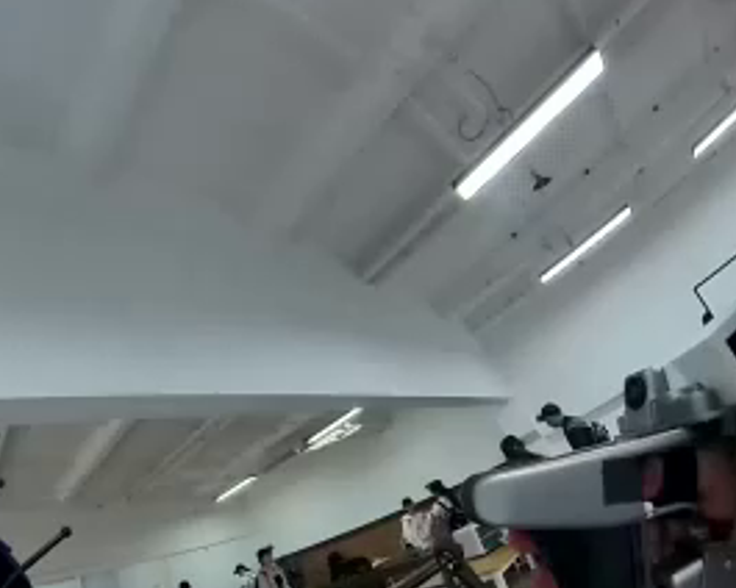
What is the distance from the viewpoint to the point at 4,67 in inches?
56.82

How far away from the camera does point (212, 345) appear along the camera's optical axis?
190.2cm

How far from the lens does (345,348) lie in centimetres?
287.0

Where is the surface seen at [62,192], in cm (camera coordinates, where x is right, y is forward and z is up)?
(-144.0, 179.4, 62.1)

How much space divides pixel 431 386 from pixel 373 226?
1.37m

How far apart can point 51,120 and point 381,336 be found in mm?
2633

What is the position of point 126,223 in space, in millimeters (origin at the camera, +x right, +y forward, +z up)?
(-1191, 1996, 438)

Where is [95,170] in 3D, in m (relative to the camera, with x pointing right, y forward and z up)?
(-1.420, 2.087, 0.798)

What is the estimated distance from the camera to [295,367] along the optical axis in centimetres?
231.4

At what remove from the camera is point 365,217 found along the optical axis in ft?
11.68

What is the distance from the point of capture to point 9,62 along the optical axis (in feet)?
4.75

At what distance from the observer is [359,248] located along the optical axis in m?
3.78

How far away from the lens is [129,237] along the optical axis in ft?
6.38

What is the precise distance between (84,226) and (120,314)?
56.5 centimetres

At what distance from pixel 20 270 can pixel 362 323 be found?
238.2cm

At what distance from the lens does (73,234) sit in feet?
5.49

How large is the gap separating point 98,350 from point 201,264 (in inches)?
37.58

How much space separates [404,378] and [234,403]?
1.70 m
